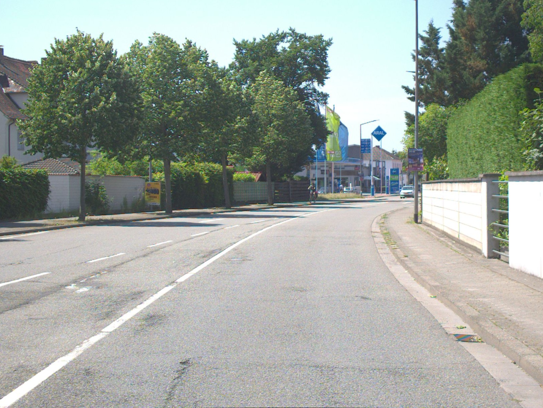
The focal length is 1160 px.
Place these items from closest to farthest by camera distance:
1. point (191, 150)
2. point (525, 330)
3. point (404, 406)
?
point (404, 406) < point (525, 330) < point (191, 150)

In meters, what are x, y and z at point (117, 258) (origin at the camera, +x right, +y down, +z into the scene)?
(-3.14, 1.11, 23.78)

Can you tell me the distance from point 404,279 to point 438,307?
429 cm

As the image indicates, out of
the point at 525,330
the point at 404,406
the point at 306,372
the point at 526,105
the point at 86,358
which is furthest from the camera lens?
the point at 526,105

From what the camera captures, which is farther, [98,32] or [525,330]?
[98,32]

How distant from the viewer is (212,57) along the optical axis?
5709 cm

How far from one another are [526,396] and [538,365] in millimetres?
868

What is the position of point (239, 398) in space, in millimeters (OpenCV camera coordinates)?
(-225, 1371, 8249)

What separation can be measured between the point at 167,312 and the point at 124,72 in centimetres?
3107

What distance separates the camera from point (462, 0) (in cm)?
7544

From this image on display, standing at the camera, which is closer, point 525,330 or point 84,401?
point 84,401

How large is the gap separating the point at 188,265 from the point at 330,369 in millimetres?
12281

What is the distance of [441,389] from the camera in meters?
8.77

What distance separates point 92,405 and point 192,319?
491cm

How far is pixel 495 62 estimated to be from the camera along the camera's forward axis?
60600 mm

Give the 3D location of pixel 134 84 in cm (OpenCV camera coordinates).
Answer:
(-521, -451, 4434)

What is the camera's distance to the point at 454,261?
2178 cm

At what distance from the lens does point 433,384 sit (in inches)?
356

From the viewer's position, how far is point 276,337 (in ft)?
38.1

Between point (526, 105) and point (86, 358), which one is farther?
point (526, 105)

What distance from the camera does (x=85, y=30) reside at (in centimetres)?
4470

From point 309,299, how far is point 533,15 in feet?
132

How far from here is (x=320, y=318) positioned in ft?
43.2
